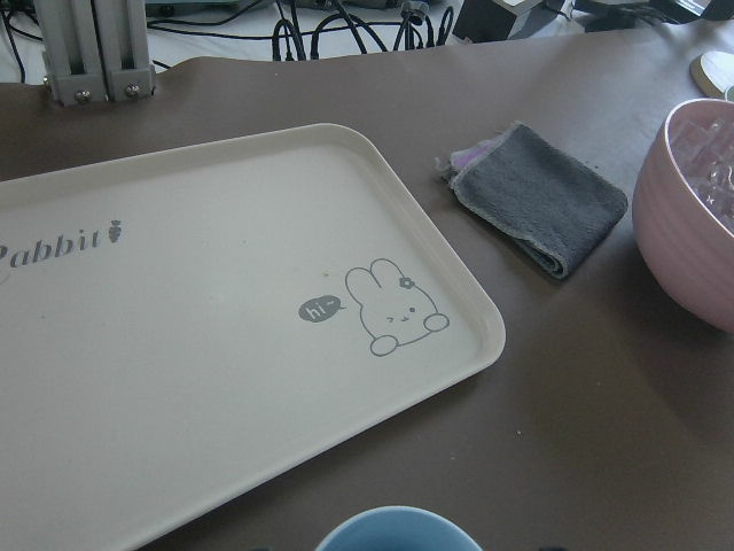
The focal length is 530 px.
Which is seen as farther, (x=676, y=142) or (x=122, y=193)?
(x=676, y=142)

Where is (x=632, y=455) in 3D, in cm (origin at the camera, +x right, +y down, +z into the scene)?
(15.9, 10.6, 31.9)

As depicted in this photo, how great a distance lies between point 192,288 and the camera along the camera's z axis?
31.4cm

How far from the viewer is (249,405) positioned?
281 millimetres

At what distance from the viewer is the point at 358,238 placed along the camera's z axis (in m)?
0.367

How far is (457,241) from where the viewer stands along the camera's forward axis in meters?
0.390

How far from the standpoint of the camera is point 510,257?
393 millimetres

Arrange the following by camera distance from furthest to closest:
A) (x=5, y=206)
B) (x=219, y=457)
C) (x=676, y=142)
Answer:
(x=676, y=142), (x=5, y=206), (x=219, y=457)

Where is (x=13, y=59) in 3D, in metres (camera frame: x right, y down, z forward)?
(-0.362, -0.224, 0.541)

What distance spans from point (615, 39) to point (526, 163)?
341 millimetres

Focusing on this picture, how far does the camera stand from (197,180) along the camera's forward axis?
14.27 inches

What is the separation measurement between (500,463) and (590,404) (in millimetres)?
79

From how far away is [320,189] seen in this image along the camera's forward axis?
38.5cm

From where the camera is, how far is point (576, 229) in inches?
16.14

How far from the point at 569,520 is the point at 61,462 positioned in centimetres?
25.7

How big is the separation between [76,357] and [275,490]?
0.123 m

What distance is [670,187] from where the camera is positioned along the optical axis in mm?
341

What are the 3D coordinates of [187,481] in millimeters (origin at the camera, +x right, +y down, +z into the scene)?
(-85, 96, 252)

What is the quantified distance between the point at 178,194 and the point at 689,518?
368mm

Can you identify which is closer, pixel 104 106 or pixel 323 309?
pixel 323 309

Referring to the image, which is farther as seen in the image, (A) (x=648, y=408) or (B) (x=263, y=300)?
(A) (x=648, y=408)

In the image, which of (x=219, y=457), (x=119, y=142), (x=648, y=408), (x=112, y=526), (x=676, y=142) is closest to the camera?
(x=112, y=526)

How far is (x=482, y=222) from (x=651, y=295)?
0.140m
